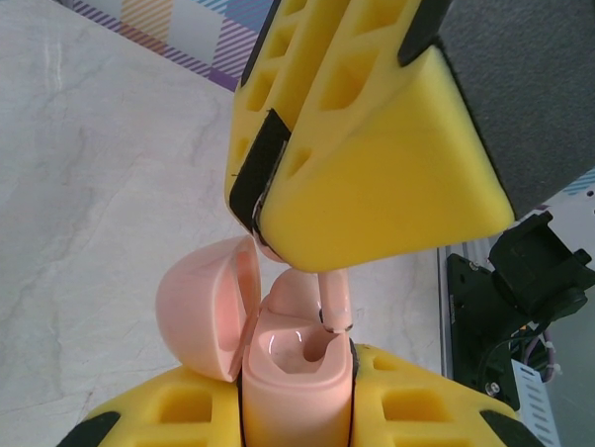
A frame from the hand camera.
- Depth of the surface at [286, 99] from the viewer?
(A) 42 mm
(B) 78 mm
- (B)
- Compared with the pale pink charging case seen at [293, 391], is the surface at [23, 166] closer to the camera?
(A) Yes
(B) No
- (B)
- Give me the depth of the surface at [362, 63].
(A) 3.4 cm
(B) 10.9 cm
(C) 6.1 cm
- (C)
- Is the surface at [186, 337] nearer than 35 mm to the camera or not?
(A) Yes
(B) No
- (B)
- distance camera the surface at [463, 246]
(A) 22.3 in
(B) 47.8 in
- (A)
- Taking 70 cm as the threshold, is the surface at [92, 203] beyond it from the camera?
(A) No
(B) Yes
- (A)
